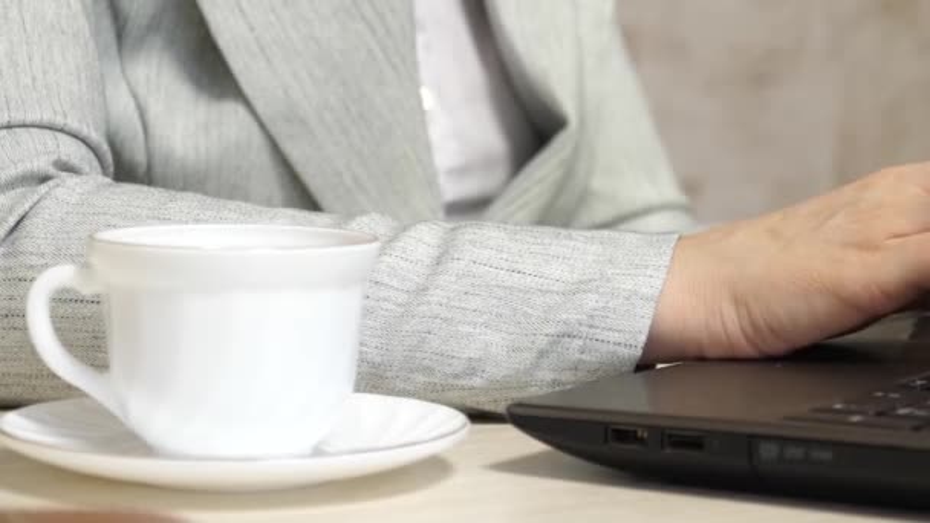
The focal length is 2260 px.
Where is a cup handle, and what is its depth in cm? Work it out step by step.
Location: (51, 338)
Edge pixels: (45, 271), (118, 416)
Size in pixels = sqrt((118 - 45)**2 + (416 - 271)**2) = 162 px
True size ~ 5.1 cm
Depth = focal length * true size / size in pixels = 2260 * 5.1 / 162 = 71.1 cm
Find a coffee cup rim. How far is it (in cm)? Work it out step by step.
Location: (143, 245)
Edge pixels: (91, 239), (378, 242)
Size in pixels = sqrt((378 - 91)**2 + (242 - 239)**2) = 287 px
True size ~ 8.9 cm
Depth = focal length * true size / size in pixels = 2260 * 8.9 / 287 = 70.1 cm
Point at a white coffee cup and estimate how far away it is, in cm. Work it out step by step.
Location: (219, 332)
Edge pixels: (29, 329), (357, 335)
Size in pixels = sqrt((357 - 29)**2 + (335 - 329)**2) = 328 px
True size ~ 9.8 cm
Depth = focal length * true size / size in pixels = 2260 * 9.8 / 328 = 67.5 cm
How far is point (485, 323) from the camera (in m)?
0.816
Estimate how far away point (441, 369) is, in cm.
81.6
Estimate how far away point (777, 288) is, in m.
0.821
